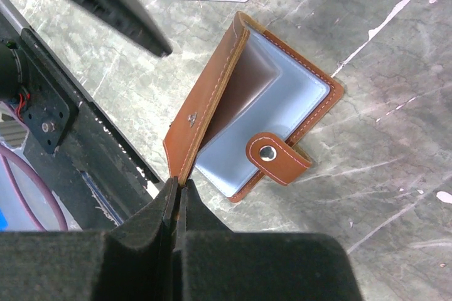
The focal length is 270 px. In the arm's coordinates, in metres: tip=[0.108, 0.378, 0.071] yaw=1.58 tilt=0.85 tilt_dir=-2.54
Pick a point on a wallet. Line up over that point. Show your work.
Wallet: pixel (262, 95)
Going straight down, the gripper lands at: (212, 168)
Gap right in the picture ≈ 0.034 m
Gap up in the picture ≈ 0.048 m
Picture right, in the arm's axes = (cos(yaw), sin(yaw)) = (cos(1.58), sin(1.58)) = (-0.009, 1.000)
Picture up, in the arm's axes = (-sin(yaw), cos(yaw)) = (-1.000, -0.009)
Move = gap right × picture right + gap up × picture up = 0.034 × (-0.009, 1.000) + 0.048 × (-1.000, -0.009) = (-0.048, 0.034) m
New position = tip + move = (0.108, 0.378) + (-0.048, 0.034) = (0.060, 0.412) m
Distance to move = √((-0.048)² + 0.034²) = 0.059 m
Lined up to begin with (within 0.02 m)? 0.059 ≥ 0.02, so no
